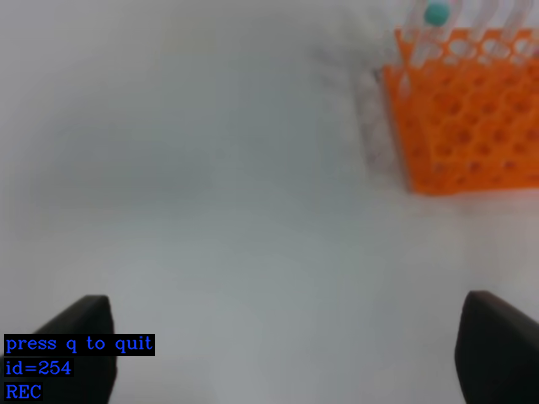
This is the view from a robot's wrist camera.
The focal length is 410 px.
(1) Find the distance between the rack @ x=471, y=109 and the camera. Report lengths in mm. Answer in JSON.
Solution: {"answer_mm": 430}
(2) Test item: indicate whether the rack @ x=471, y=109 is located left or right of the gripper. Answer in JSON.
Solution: {"answer": "right"}
